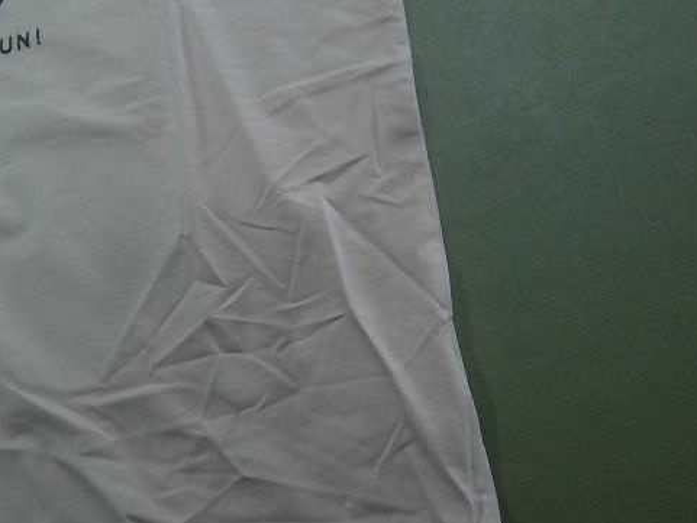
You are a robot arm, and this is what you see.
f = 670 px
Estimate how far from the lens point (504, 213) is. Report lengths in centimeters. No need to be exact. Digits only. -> 28
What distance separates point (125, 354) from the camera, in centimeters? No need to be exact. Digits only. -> 29
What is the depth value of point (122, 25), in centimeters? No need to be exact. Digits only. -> 34
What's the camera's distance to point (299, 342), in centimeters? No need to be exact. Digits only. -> 28
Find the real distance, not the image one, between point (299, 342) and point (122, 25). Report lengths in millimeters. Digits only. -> 189
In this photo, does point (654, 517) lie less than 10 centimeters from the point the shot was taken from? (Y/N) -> N.
